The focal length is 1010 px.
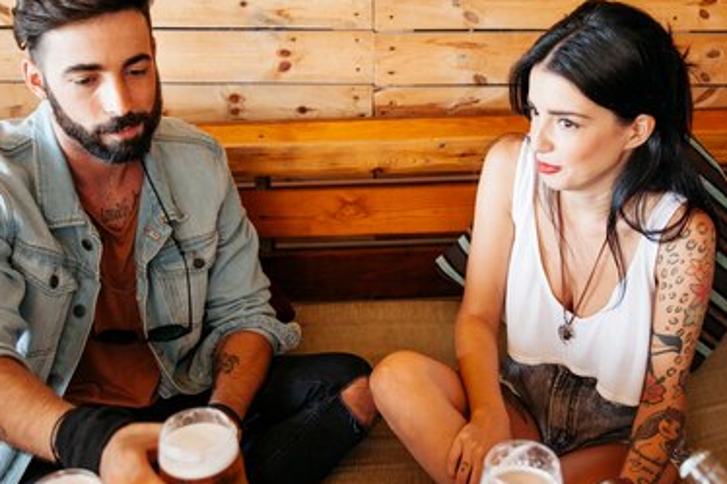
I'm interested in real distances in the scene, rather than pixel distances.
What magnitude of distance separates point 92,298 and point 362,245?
39.6 inches

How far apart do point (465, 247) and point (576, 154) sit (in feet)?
2.19

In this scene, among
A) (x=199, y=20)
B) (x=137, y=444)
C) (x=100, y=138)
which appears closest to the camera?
(x=137, y=444)

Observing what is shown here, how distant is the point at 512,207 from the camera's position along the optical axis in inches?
83.7

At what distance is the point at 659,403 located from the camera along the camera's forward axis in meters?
1.91

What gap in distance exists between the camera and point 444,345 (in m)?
2.49

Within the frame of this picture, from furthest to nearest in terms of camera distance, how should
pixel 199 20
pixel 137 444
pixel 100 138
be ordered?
pixel 199 20 > pixel 100 138 > pixel 137 444

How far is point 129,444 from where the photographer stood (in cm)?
146

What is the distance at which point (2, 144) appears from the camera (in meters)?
2.05

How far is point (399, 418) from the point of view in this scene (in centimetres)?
195

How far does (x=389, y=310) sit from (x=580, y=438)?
2.41 feet

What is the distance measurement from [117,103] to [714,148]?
150 centimetres

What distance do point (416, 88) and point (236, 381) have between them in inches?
38.8

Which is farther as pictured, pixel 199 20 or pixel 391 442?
pixel 199 20

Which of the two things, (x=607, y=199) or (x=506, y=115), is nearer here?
(x=607, y=199)

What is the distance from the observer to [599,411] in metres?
2.06

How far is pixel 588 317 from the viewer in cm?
204

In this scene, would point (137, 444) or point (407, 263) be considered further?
point (407, 263)

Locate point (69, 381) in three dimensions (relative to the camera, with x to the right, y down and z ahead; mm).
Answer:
(-602, 286, 2090)

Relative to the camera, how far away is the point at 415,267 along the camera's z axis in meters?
2.77

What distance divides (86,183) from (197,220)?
242 mm

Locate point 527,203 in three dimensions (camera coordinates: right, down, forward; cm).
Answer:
(34, -8, 210)

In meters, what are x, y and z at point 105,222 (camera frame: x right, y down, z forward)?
(-0.54, -0.04, 2.16)
